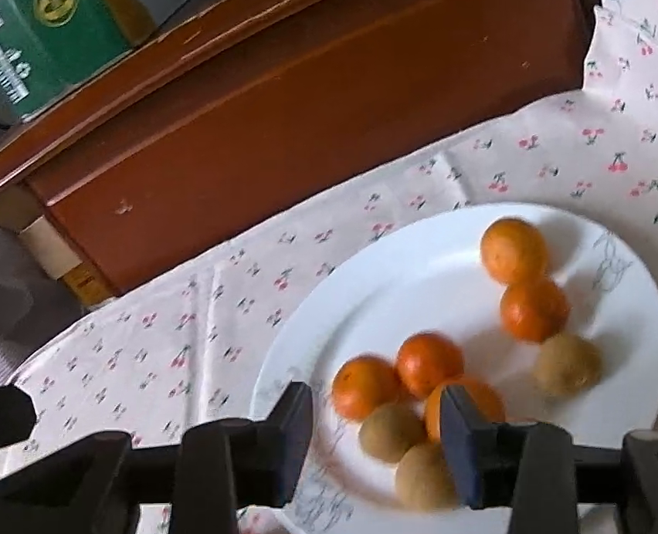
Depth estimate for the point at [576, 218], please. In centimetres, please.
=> 27.8 centimetres
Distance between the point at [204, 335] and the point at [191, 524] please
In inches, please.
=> 12.9 inches
